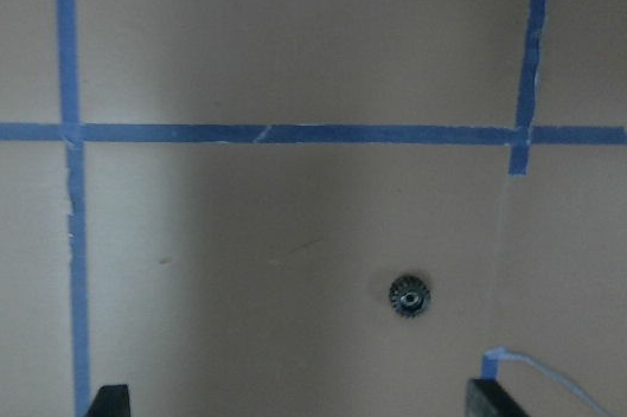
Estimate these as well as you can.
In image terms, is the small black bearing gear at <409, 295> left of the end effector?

No.

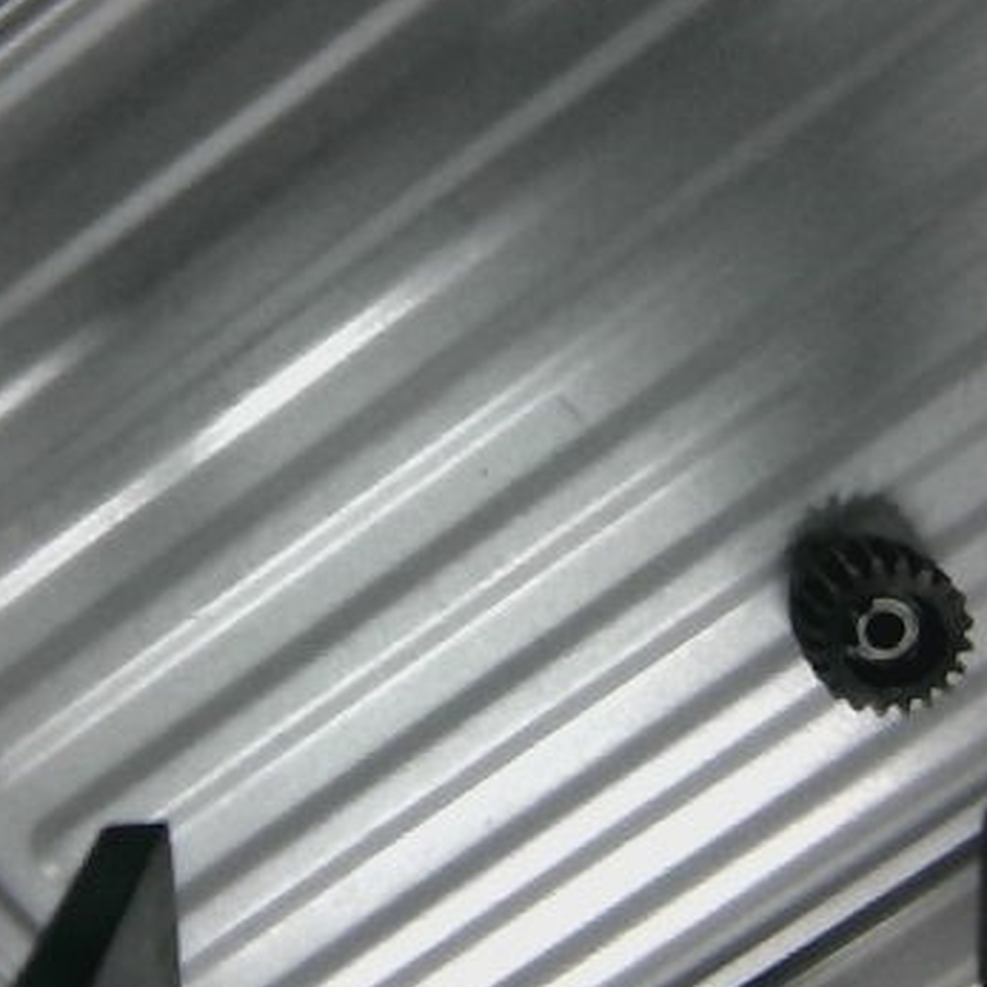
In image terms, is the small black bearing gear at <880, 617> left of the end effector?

No.

